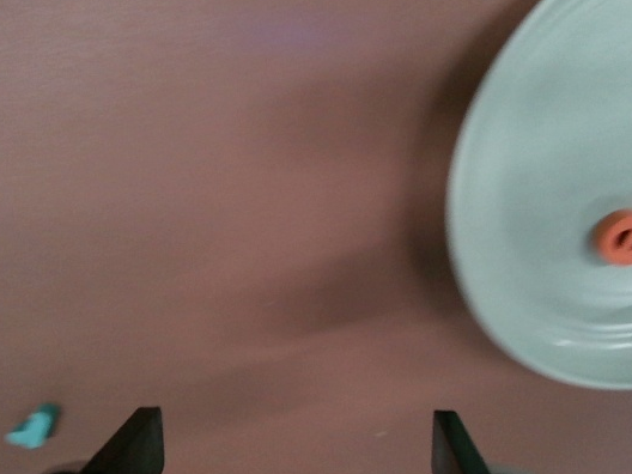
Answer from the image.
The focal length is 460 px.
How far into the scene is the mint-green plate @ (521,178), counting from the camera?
19.8 centimeters
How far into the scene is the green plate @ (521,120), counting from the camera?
18.8 centimeters
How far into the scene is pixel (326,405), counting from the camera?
24.8 centimeters
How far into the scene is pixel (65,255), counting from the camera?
21.6 centimeters
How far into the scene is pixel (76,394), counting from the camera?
24.4 centimeters
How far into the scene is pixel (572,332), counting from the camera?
22.2 centimeters
